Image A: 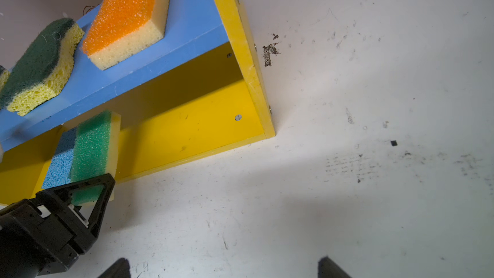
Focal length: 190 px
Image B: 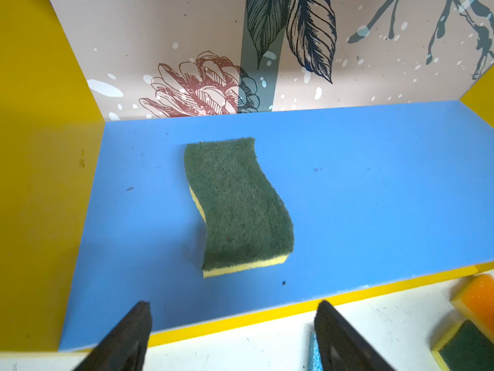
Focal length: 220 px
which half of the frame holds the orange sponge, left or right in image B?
right
